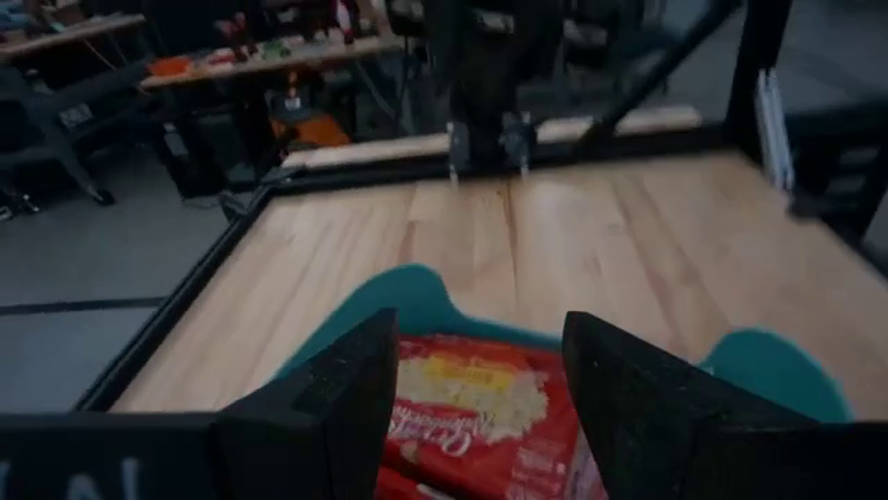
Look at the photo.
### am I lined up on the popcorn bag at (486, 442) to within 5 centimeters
no

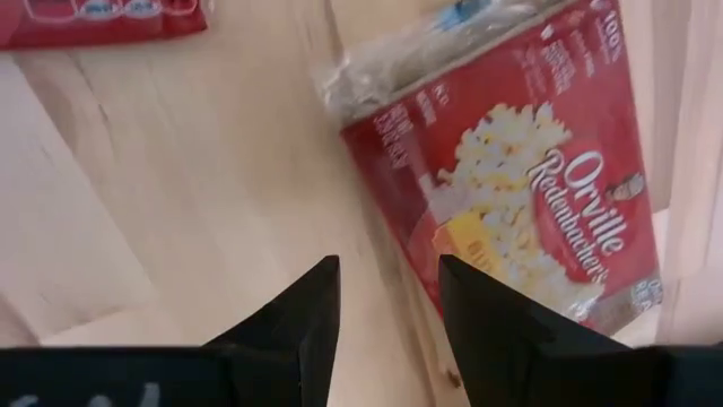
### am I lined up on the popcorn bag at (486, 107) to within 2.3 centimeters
no

